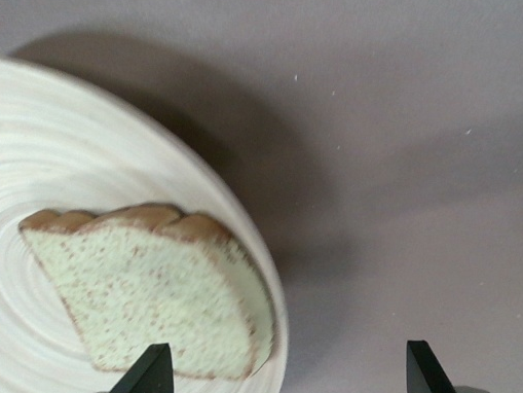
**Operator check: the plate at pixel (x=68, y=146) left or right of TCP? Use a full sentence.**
To center on the plate at pixel (x=68, y=146), the arm must translate left.

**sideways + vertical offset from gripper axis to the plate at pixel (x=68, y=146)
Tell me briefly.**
You'd move 12.1 centimetres to the left and 8.5 centimetres up.

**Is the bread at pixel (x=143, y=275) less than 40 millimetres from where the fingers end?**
No.

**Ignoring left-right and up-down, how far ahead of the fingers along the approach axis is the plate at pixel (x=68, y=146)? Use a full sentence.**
Along where the gripper points, the separation between its tips and the plate at pixel (x=68, y=146) is 5.9 centimetres.

